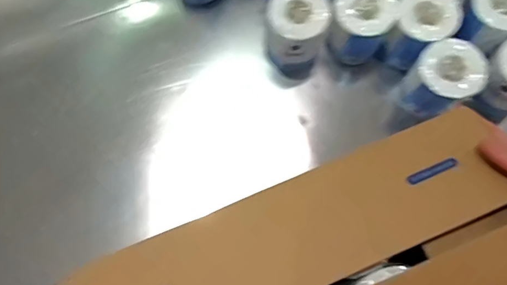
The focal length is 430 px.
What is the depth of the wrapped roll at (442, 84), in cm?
70.9
